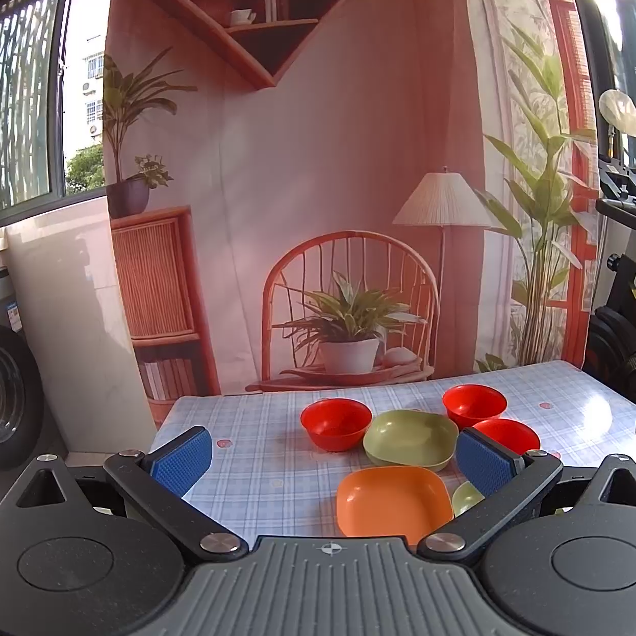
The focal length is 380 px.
camera to the red bowls at pixel <336, 423> distance pls
A. 24 cm
B. 109 cm
C. 40 cm
D. 66 cm
D
In this picture, how far from the camera is the orange plate at pixel <394, 499>?
A. 89 cm
B. 49 cm
B
Is the red bowls at pixel <336, 423>'s width bigger than 6.5 cm?
A. No
B. Yes
B
